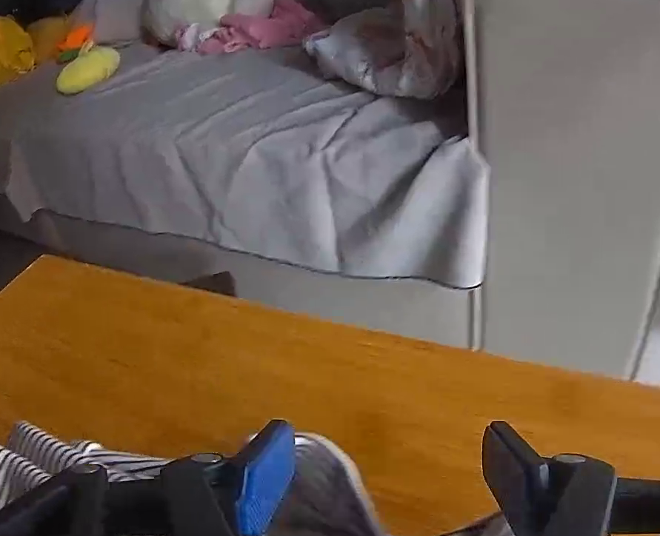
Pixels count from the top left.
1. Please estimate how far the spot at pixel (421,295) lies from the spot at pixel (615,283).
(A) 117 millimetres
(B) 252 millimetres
B
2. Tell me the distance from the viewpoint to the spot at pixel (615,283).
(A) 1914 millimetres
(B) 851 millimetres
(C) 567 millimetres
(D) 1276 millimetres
C
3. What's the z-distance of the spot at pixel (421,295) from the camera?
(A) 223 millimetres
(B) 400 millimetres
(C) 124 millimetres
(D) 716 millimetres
D
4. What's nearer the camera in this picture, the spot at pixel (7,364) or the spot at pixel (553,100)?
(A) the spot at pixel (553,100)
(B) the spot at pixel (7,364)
B
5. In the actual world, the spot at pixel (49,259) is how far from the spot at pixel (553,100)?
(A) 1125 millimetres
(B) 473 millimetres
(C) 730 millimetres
B
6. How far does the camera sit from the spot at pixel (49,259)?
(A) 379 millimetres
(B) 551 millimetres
A
